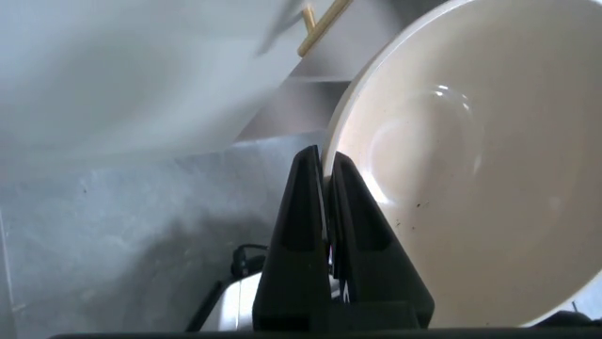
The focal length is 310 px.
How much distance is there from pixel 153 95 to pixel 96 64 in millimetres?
87

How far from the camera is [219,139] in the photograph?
61.2 cm

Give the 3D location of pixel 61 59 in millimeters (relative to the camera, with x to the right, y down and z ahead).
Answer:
(-188, -90, 238)

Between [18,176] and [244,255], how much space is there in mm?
386

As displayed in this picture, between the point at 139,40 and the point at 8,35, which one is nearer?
the point at 8,35

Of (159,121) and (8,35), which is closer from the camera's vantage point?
(8,35)

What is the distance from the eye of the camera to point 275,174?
2.856 feet

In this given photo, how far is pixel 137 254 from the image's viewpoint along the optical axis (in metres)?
0.674

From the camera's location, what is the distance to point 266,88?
41.9 cm

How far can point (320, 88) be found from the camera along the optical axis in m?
0.853

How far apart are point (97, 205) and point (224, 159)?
0.305 meters

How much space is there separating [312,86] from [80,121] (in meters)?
0.598

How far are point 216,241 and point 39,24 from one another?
622mm

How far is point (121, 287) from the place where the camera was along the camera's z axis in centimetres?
64.8

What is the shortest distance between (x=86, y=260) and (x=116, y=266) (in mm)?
58

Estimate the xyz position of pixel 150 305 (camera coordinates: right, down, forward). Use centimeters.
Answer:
(-33.1, 29.3, 66.9)

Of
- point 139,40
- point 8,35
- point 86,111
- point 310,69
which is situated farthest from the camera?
point 310,69

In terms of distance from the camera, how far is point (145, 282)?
0.671 m

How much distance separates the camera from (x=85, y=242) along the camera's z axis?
2.076 ft

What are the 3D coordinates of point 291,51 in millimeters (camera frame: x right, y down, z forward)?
(-10, -135, 337)

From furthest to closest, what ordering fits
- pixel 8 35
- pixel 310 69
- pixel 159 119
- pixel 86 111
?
1. pixel 310 69
2. pixel 159 119
3. pixel 86 111
4. pixel 8 35

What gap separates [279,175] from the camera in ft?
2.872
